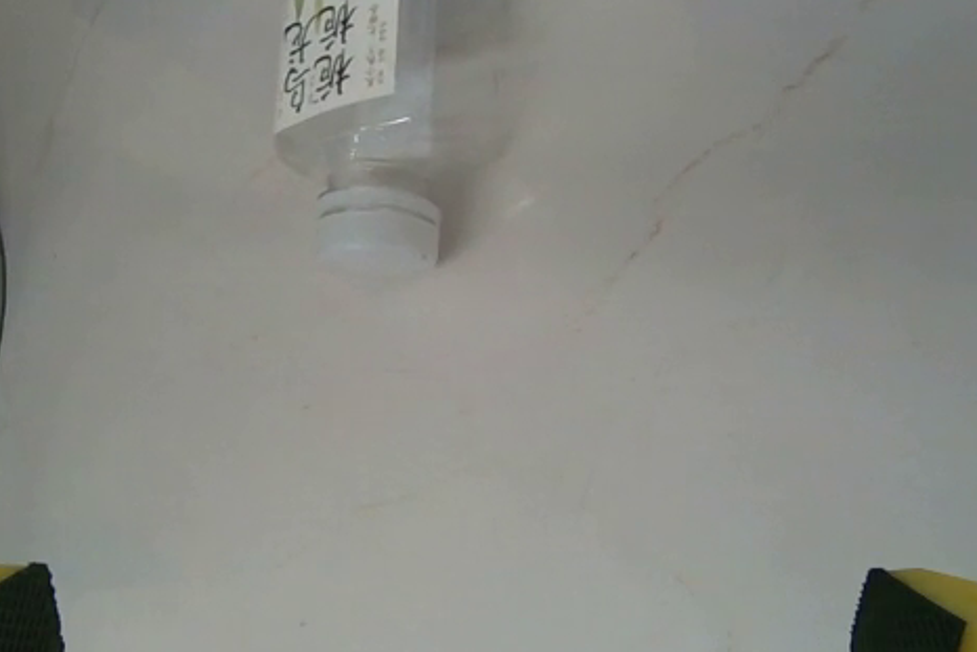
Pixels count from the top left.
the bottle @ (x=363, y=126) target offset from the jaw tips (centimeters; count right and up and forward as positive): (-2.9, +1.0, +18.6)
